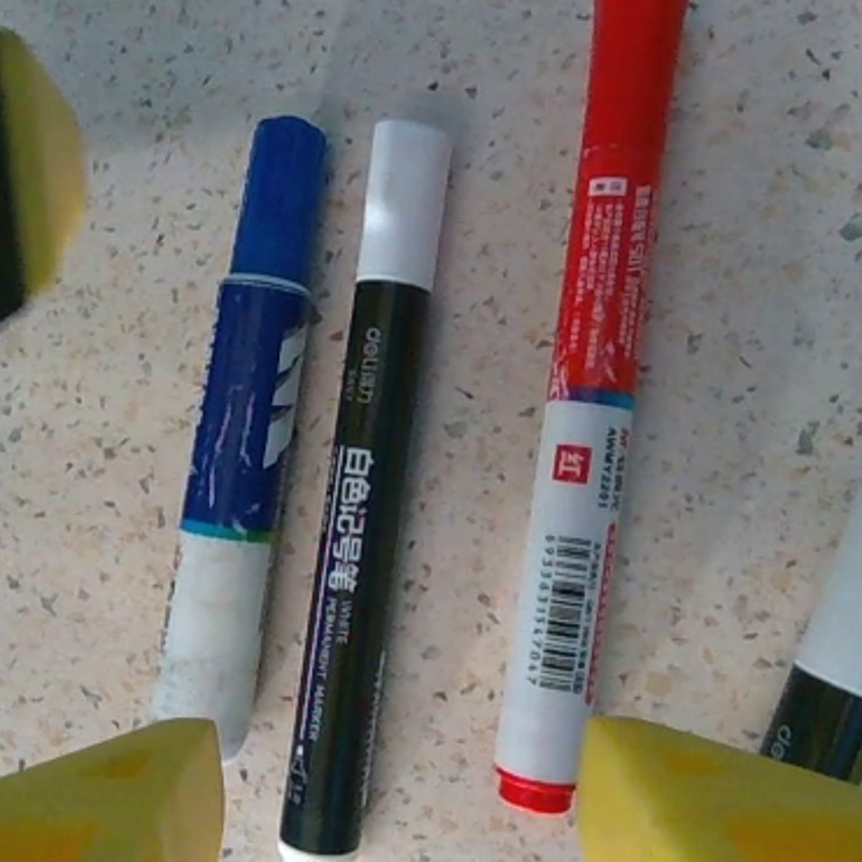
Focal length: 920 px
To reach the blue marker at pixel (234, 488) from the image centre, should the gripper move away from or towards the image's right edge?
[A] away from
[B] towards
[A]

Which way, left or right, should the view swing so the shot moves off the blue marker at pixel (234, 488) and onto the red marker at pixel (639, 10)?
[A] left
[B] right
[B]

